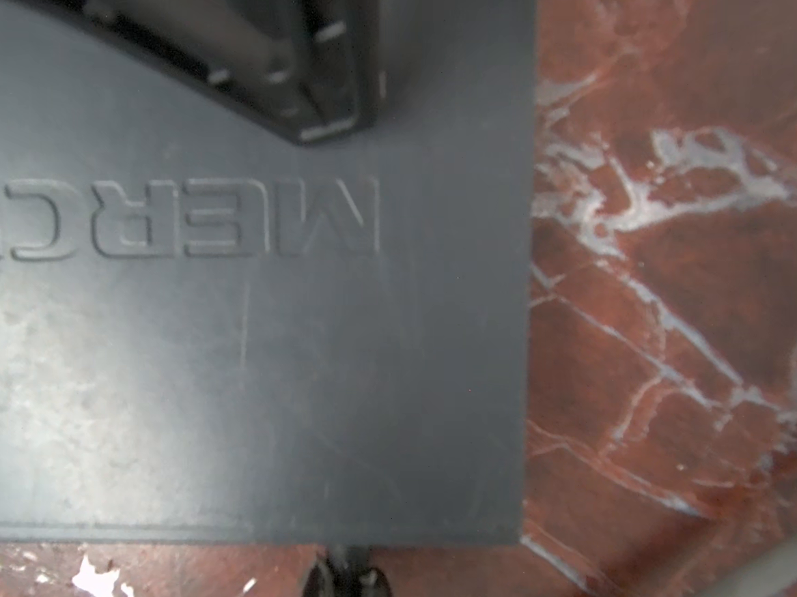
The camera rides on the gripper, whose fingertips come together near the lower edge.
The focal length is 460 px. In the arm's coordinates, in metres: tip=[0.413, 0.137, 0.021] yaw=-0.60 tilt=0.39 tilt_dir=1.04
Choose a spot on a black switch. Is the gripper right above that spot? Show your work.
Black switch: pixel (98, 351)
Going straight down, the gripper lands at: (337, 553)
Error right in the picture ≈ -0.041 m
Error up in the picture ≈ 0.047 m
Picture right, in the arm's axes = (cos(yaw), sin(yaw)) = (cos(-0.60), sin(-0.60)) = (0.825, -0.565)
Picture up, in the arm's axes = (-sin(yaw), cos(yaw)) = (0.565, 0.825)
Move = error right × picture right + error up × picture up = -0.041 × (0.825, -0.565) + 0.047 × (0.565, 0.825) = (-0.007, 0.062) m
Goal = tip + move = (0.413, 0.137) + (-0.007, 0.062) = (0.406, 0.199) m
Distance to move = √((-0.007)² + 0.062²) = 0.062 m
Lined up (within 0.02 m)? 0.062 ≥ 0.02, so no
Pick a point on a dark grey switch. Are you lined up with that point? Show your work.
Dark grey switch: pixel (57, 373)
Going straight down, the gripper lands at: (337, 553)
Error right in the picture ≈ -0.048 m
Error up in the picture ≈ 0.044 m
Picture right, in the arm's axes = (cos(yaw), sin(yaw)) = (cos(-0.60), sin(-0.60)) = (0.825, -0.565)
Picture up, in the arm's axes = (-sin(yaw), cos(yaw)) = (0.565, 0.825)
Move = error right × picture right + error up × picture up = -0.048 × (0.825, -0.565) + 0.044 × (0.565, 0.825) = (-0.015, 0.063) m
Goal = tip + move = (0.413, 0.137) + (-0.015, 0.063) = (0.398, 0.200) m
Distance to move = √((-0.015)² + 0.063²) = 0.065 m
Lined up (within 0.02 m)? 0.065 ≥ 0.02, so no
